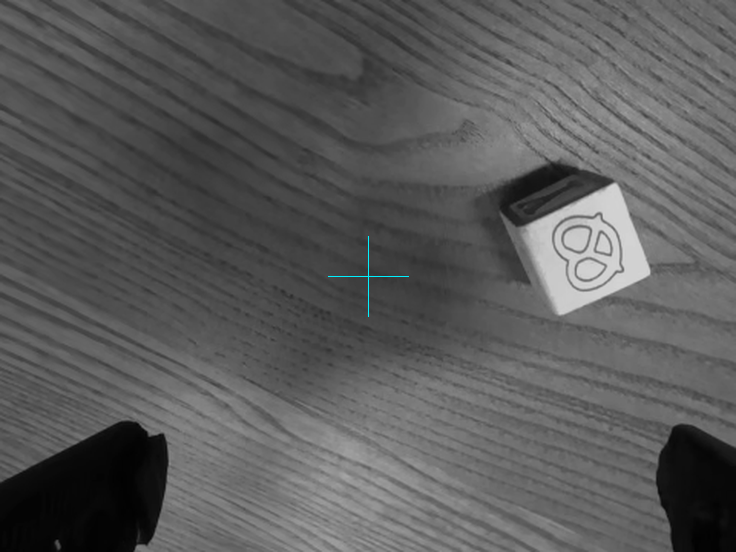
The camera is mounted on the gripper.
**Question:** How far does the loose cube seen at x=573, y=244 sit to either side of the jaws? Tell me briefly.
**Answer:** Probably 5.1 centimeters to the right.

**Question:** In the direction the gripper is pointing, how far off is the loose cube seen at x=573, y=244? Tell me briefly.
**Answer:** Still 5.9 centimeters.

